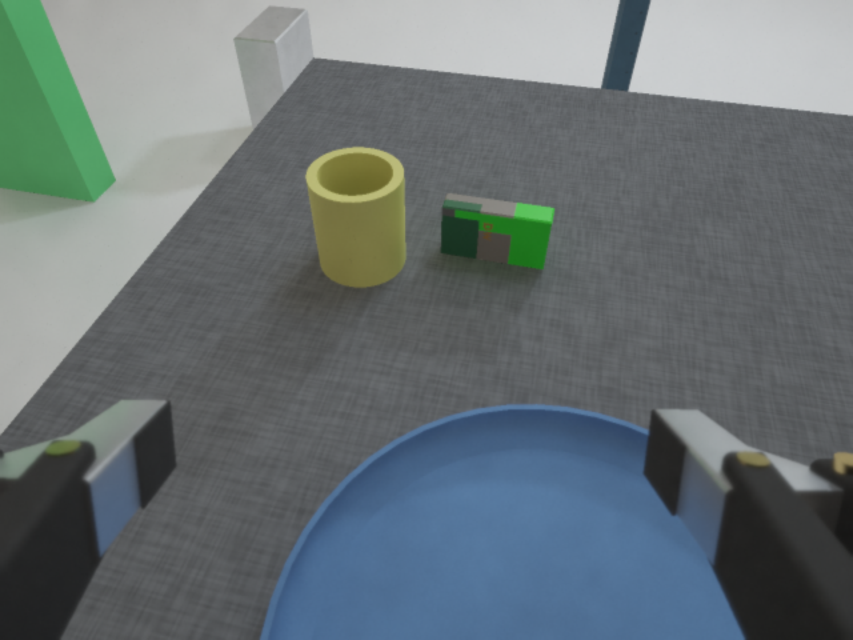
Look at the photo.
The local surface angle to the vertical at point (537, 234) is 0 degrees.
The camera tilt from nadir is 44 degrees.
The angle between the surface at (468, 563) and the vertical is 90 degrees.
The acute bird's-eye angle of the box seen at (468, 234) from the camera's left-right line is 14 degrees.
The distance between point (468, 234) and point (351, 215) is 0.065 m.
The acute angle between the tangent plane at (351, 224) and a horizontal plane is 90 degrees.
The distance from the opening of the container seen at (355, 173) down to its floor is 0.047 m.
